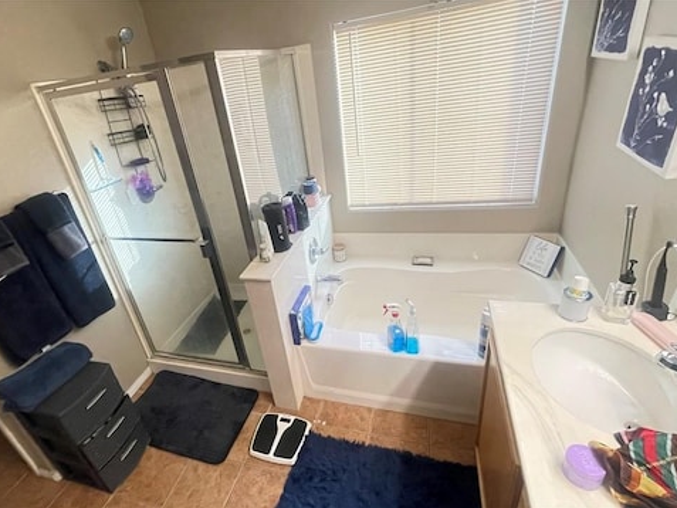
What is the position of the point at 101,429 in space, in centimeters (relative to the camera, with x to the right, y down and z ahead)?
(-110, 81, 148)

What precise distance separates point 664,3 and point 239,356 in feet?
7.80

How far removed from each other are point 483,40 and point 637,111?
2.78 ft

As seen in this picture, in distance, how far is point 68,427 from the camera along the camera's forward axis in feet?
4.37

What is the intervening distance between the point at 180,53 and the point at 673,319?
9.08ft

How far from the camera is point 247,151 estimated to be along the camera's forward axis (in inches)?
61.9

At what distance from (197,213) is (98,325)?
92 cm

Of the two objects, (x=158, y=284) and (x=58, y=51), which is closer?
(x=58, y=51)

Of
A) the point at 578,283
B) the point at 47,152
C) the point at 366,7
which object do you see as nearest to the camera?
the point at 578,283

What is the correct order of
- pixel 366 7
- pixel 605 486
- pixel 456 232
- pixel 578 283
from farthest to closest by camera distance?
pixel 456 232 > pixel 366 7 > pixel 578 283 > pixel 605 486

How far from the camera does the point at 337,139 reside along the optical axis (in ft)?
7.39

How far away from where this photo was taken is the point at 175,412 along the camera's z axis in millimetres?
1952

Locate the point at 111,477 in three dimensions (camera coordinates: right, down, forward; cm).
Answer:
(-109, 107, 154)

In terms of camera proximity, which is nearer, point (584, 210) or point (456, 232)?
point (584, 210)

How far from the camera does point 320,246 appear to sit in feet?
7.35

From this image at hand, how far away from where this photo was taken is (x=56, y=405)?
133cm

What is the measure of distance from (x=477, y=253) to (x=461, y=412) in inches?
42.0

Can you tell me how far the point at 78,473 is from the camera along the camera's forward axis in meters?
1.57

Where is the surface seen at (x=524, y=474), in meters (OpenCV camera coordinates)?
(0.40, 0.49, 0.81)

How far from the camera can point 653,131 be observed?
51.7 inches

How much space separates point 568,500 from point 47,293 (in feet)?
6.58

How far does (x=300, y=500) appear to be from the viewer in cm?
152

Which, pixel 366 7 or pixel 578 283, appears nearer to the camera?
pixel 578 283
